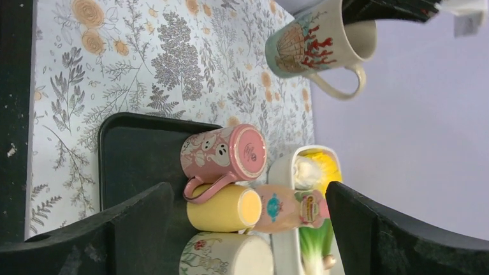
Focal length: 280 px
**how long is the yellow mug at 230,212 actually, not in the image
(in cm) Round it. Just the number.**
12

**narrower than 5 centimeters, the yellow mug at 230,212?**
no

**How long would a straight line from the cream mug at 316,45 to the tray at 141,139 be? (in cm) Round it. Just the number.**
28

